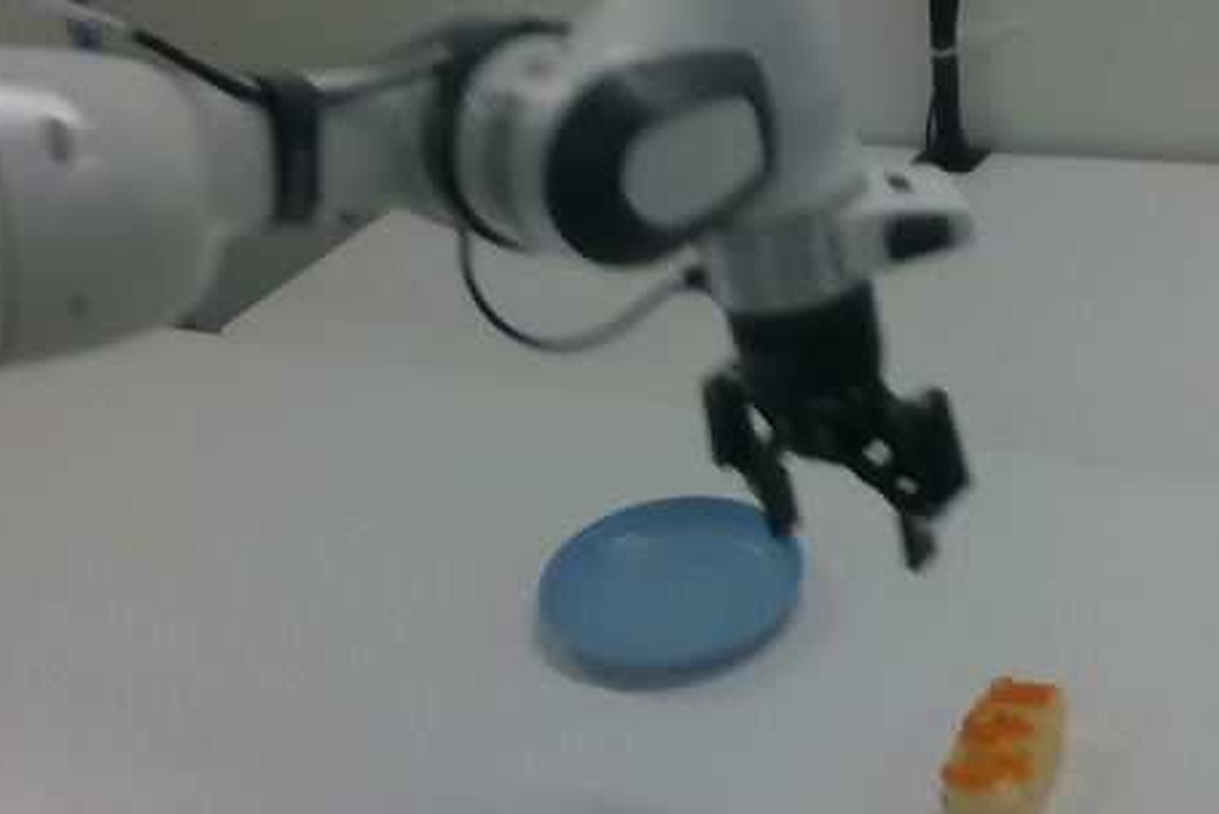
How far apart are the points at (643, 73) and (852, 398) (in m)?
0.214
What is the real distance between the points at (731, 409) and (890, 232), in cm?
15.2
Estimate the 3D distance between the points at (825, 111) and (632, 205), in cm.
11.7
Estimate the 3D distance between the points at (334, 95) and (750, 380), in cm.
23.8
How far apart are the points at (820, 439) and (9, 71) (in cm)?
42.3
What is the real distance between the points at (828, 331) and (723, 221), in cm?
7.6
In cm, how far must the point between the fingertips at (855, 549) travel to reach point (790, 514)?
4.5
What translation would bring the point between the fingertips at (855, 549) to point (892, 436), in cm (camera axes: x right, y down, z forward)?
1.5, -5.9, -4.9
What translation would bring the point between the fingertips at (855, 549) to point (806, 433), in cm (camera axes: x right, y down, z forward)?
-2.9, -6.1, -4.6
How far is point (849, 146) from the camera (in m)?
0.750
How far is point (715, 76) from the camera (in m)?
0.671
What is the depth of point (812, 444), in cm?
84.1
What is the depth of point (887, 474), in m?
0.820
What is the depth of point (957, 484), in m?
0.815
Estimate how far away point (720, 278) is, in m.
0.765
